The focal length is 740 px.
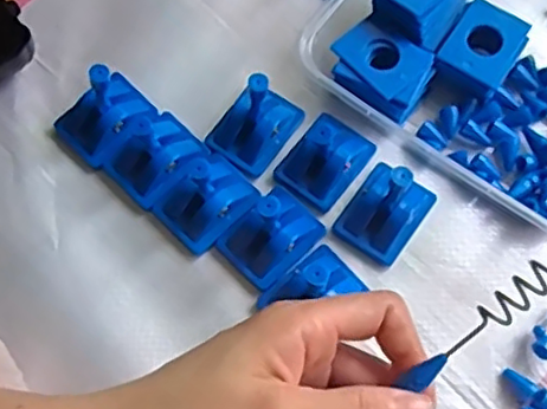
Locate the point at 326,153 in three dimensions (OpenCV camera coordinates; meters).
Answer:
(0.025, -0.025, 0.356)

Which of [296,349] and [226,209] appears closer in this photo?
[296,349]

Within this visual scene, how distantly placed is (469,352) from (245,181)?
0.133 m

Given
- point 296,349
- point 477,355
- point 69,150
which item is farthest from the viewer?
point 69,150

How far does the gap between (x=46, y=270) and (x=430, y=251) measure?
18.4cm

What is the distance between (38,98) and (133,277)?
113mm

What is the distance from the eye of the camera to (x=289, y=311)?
0.904 ft

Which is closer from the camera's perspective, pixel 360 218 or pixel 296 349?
pixel 296 349

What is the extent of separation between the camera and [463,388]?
1.091 feet

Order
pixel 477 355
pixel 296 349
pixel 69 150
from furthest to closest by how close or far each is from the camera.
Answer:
pixel 69 150, pixel 477 355, pixel 296 349

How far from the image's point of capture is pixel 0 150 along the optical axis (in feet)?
1.220

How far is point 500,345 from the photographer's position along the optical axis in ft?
1.109

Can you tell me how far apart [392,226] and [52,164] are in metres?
0.171

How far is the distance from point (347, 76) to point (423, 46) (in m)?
0.043

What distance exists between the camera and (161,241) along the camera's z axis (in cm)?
35.6

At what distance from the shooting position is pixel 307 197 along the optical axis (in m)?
0.359

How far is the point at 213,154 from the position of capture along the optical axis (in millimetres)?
370

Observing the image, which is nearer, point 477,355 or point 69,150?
point 477,355

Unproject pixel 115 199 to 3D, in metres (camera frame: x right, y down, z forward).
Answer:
(-0.078, -0.003, 0.364)

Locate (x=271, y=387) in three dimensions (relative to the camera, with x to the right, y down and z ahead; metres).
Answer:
(-0.001, 0.063, 0.250)

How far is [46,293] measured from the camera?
0.340 m

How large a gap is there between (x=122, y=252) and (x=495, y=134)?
194 millimetres

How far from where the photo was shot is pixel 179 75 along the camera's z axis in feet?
1.269
